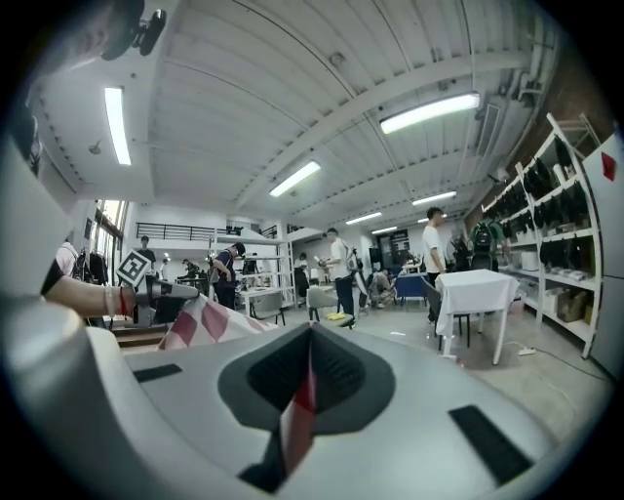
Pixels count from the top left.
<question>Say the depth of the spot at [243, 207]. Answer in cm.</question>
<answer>368.3 cm</answer>
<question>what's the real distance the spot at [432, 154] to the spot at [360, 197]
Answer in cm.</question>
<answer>215.4 cm</answer>
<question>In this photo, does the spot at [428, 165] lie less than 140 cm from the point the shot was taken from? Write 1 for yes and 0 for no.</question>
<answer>0</answer>
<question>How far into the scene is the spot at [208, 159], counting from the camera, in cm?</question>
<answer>189.1 cm</answer>
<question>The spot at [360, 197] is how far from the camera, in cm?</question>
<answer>397.6 cm</answer>
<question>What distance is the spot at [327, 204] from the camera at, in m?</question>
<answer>4.276 m</answer>
